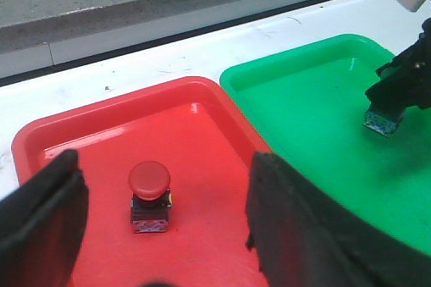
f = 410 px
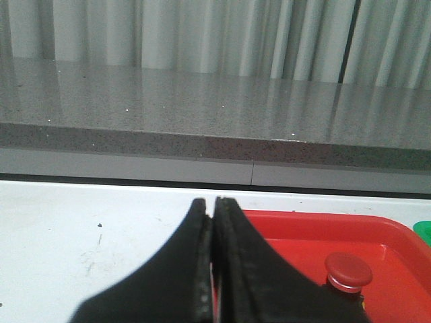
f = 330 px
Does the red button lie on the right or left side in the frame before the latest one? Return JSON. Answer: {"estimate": "left"}
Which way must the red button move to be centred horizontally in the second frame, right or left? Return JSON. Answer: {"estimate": "left"}
